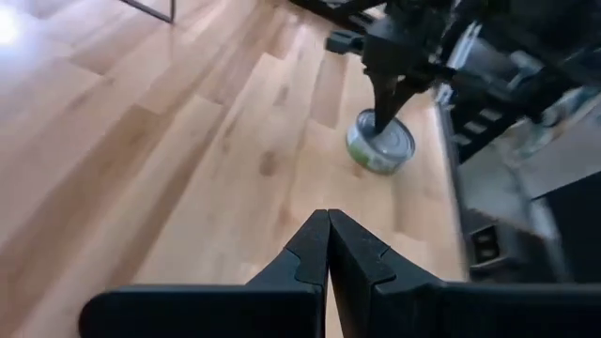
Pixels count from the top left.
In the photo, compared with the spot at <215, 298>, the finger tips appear higher.
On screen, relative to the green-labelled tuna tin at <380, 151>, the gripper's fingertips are lower.
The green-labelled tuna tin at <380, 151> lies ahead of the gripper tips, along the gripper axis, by 0.262 m.
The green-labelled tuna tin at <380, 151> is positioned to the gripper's right.
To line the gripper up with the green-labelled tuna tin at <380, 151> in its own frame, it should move 0.084 m to the right and 0.049 m down.
